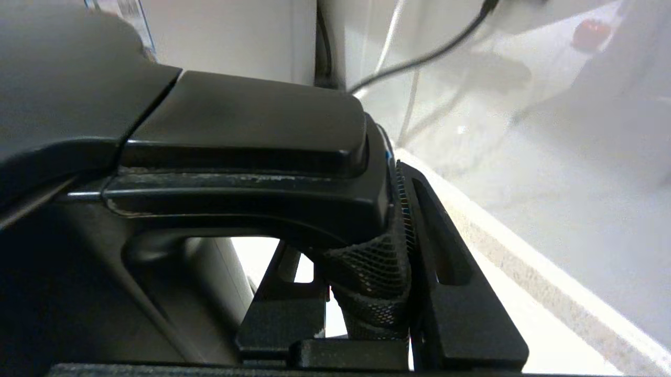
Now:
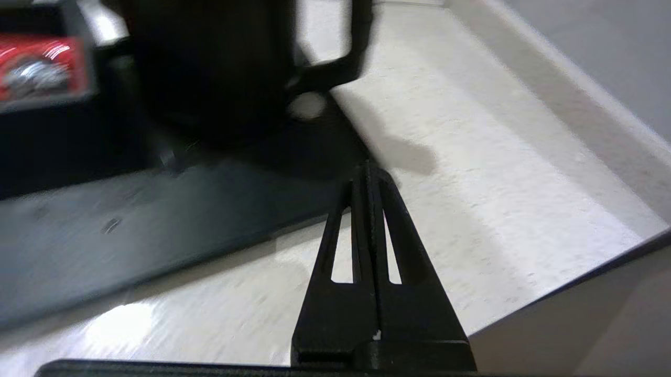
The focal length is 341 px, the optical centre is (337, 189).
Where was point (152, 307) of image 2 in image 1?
out of view
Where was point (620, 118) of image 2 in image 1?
[574, 297]
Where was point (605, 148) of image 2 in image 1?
[571, 321]
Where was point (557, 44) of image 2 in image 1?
[494, 218]
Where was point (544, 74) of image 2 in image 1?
[491, 246]
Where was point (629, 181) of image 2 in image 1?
[605, 356]
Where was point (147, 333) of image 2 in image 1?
out of view
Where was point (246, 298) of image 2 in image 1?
out of view
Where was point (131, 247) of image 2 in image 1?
out of view
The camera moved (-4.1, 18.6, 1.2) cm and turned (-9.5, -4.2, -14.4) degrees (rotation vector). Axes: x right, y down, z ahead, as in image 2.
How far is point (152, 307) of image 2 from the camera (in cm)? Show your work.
Same point in image 1: out of view, so can't triangulate
Depth ≈ 20.7 cm
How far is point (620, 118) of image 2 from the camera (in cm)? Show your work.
Same point in image 1: (574, 297)
Lens distortion: small
With the camera's turn undone = (574, 297) rotated by (9.5, 4.2, 14.4) degrees = (571, 299)
Disparity in y = 299 − 118 = 181 px
Pixels from centre = 299 − 189 = 110 px
Depth = (focal length × move down − pixels from centre × move ahead) ÷ disparity = (341 × 18.6 − 110 × 1.2) ÷ 181 = (6342.6 − 132) ÷ 181 = 6210.6 ÷ 181 = 34.3 cm
